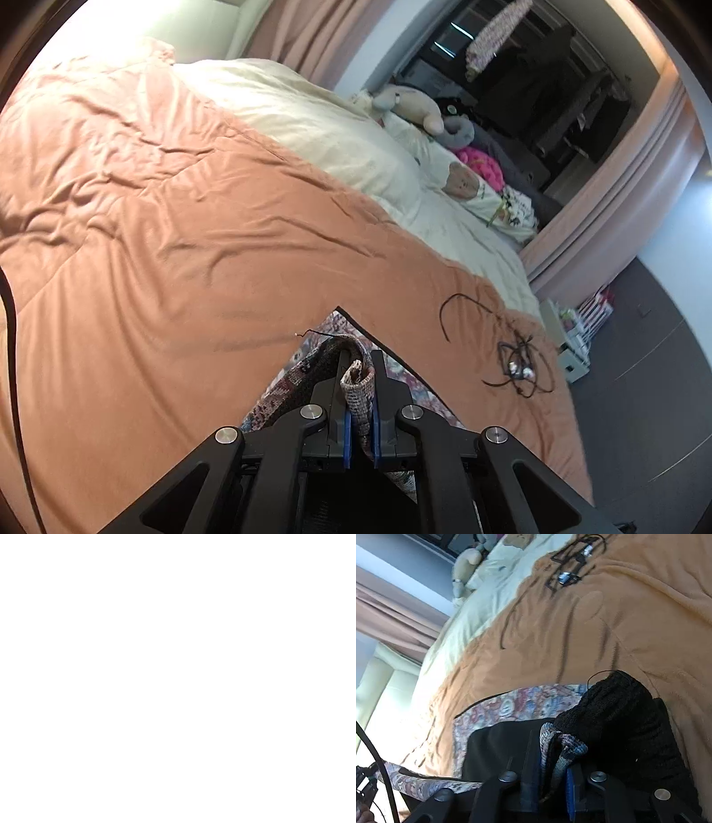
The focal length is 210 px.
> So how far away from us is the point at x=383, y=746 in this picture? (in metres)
0.997m.
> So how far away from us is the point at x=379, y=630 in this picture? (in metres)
1.257m.
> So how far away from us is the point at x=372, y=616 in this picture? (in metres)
1.142m.
